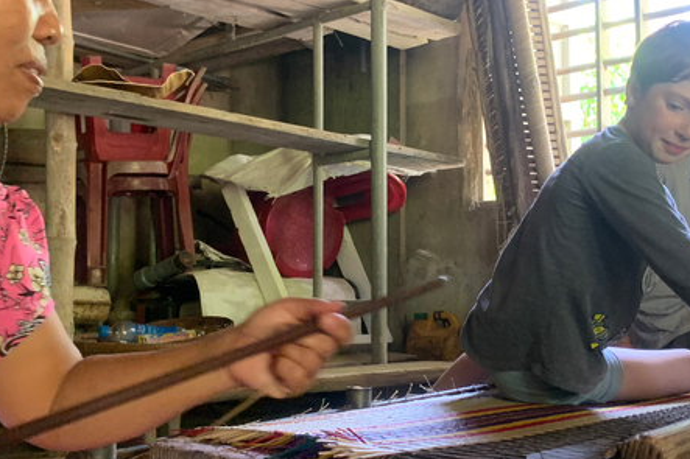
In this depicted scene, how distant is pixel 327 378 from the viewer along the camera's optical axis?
2.99m

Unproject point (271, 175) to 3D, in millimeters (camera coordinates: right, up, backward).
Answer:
(-361, 273, -4215)

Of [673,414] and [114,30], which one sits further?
[114,30]

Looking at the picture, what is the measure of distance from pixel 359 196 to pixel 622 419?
285 centimetres

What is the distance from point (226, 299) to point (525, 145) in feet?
5.08

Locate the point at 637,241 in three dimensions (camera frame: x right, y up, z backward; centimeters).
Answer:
(70, -3, -197)

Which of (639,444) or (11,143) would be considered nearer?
(639,444)

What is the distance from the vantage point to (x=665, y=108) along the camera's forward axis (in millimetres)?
2171

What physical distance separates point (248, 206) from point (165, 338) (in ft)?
3.93

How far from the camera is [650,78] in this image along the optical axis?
2.21 metres

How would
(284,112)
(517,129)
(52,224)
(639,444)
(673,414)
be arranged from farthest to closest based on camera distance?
1. (284,112)
2. (517,129)
3. (52,224)
4. (673,414)
5. (639,444)

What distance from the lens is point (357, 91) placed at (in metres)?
4.91

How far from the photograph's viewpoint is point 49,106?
2.58m

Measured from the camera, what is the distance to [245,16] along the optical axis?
12.6 ft

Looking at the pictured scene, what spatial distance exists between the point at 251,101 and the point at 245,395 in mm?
2316

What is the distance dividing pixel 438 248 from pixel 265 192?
972 millimetres

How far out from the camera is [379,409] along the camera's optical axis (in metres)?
2.03

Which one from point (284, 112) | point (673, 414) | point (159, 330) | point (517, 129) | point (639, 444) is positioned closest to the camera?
point (639, 444)

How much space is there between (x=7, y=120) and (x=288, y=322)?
1.34 feet

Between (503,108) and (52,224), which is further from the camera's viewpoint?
(503,108)

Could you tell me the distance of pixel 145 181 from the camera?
401cm

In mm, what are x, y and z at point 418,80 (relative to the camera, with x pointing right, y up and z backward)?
(409, 834, -4639)

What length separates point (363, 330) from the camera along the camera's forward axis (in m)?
4.30
